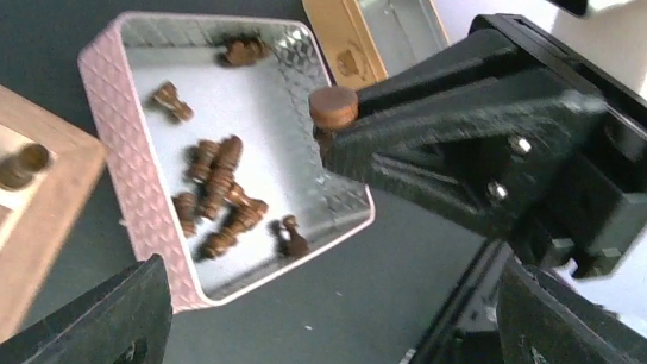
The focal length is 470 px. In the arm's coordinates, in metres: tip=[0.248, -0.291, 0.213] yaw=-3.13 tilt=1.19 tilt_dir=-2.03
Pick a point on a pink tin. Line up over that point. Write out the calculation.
Pink tin: at (106, 94)
Going straight down, the gripper lands at: (9, 344)
Offset right in the image ≈ 0.002 m
Offset up in the image ≈ 0.130 m
Image right, in the arm's axes = (cos(yaw), sin(yaw)) = (cos(-3.13), sin(-3.13)) = (-1.000, -0.012)
Image up, in the arm's axes = (-sin(yaw), cos(yaw)) = (0.012, -1.000)
Move = offset right · image right + offset up · image up = 0.002 · (-1.000, -0.012) + 0.130 · (0.012, -1.000) = (0.000, -0.130) m
Target = tip + move = (0.248, -0.291) + (0.000, -0.130) = (0.248, -0.421) m
Distance to move = √(0.000² + (-0.130)²) = 0.130 m
Already lined up (within 0.02 m)? 0.130 ≥ 0.02, so no
